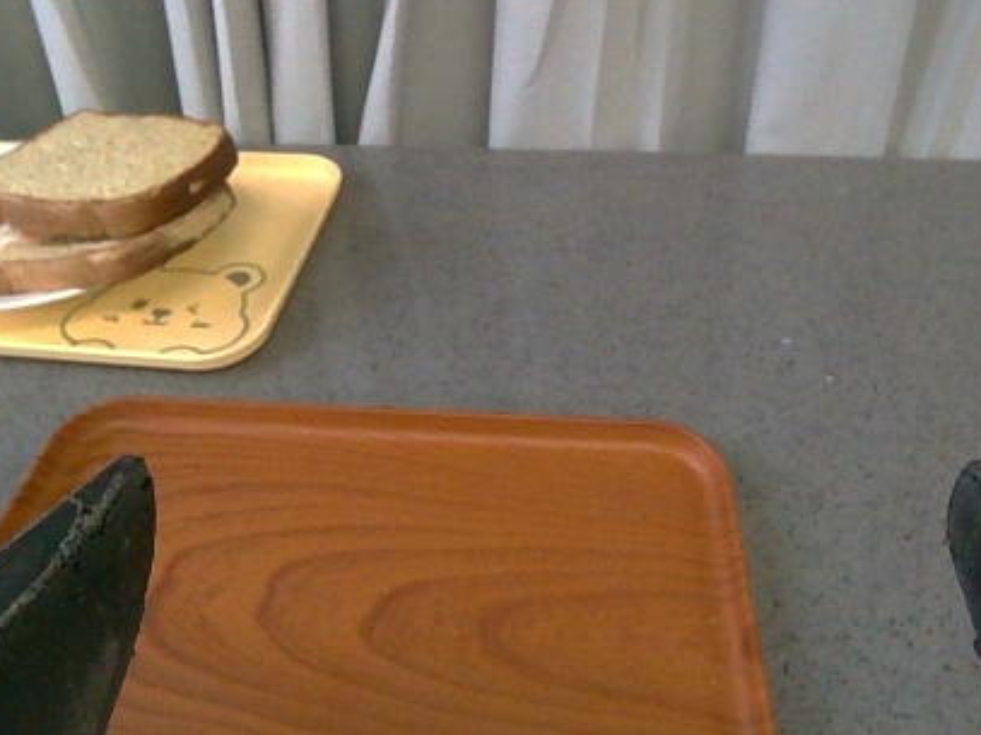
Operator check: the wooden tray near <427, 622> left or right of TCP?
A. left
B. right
A. left

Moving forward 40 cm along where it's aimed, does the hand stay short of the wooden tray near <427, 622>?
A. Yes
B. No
B. No

